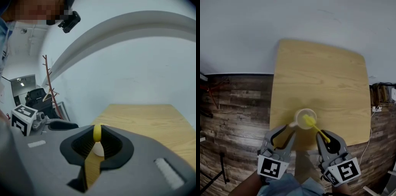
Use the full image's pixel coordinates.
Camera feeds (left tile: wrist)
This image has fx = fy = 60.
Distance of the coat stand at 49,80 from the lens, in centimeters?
About 78.8 cm
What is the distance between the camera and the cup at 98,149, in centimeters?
About 18.0 cm
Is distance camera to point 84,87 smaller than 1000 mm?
Yes
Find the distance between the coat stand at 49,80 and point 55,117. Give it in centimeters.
About 75.7 cm
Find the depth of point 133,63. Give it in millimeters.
About 385 mm
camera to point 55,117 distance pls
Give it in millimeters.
About 1049 mm
